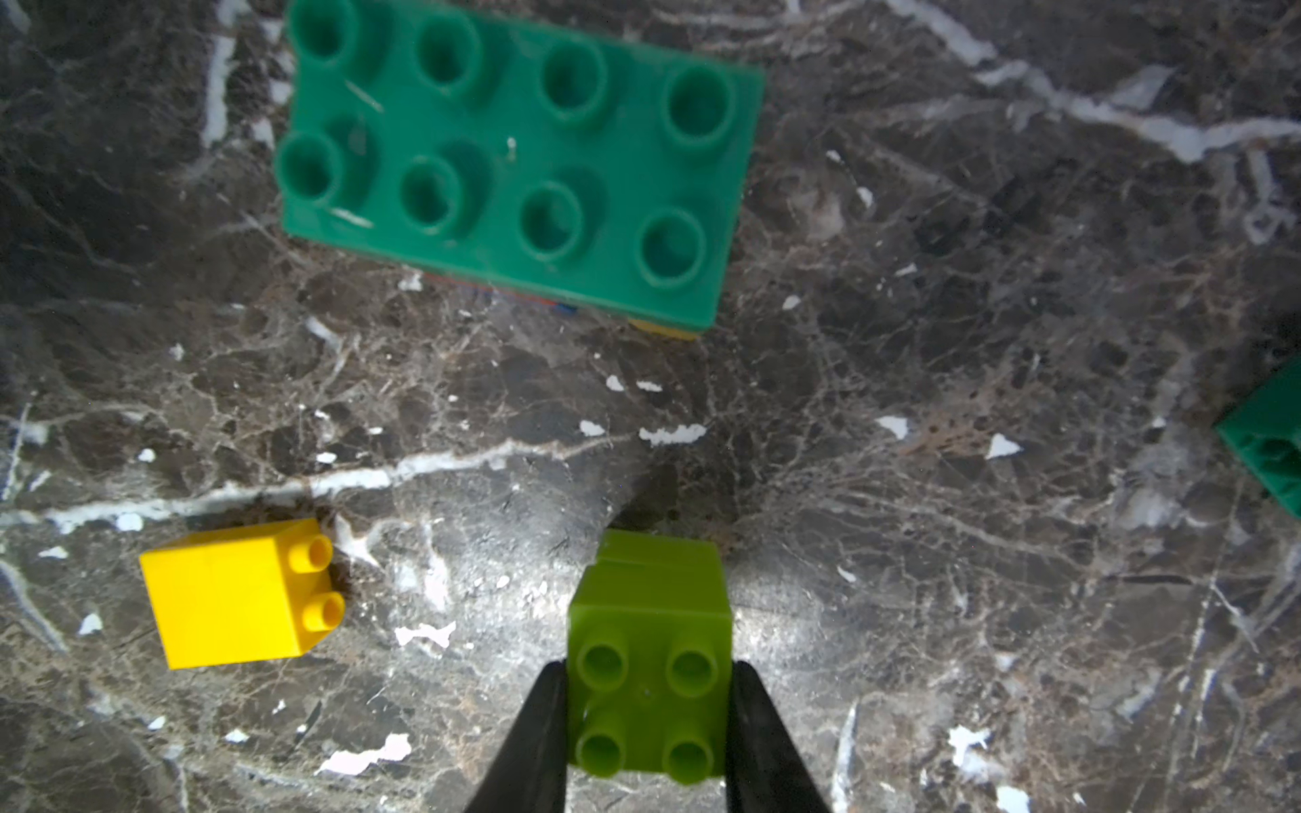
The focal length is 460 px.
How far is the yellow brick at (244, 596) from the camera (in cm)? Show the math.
True size ≈ 3.4 cm
Edges: (235, 528), (253, 661)
Size in pixels = √((253 − 235)² + (661 − 528)²) = 134 px
Depth = focal length × true size / size in pixels = 460 × 3.4 / 134 = 11.7 cm
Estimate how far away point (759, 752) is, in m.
0.068
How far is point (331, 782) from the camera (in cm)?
14.5
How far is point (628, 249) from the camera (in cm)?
6.1
